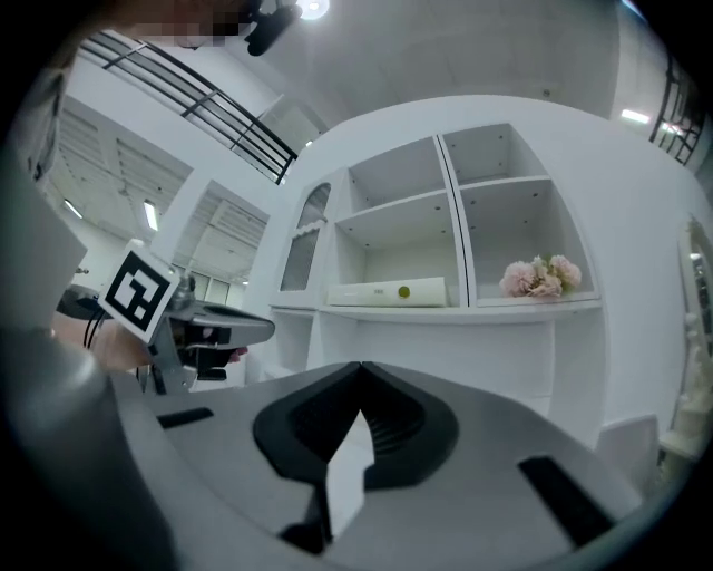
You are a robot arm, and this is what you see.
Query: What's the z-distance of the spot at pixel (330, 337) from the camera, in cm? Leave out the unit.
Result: 53.2
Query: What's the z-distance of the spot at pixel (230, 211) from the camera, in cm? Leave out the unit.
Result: 187.9
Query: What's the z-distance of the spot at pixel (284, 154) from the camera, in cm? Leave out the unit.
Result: 216.0
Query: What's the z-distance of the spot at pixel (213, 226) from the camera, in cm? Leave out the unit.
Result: 216.7
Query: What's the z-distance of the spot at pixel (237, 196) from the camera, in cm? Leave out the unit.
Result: 149.8
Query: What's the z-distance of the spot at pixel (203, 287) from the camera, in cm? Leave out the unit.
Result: 429.8
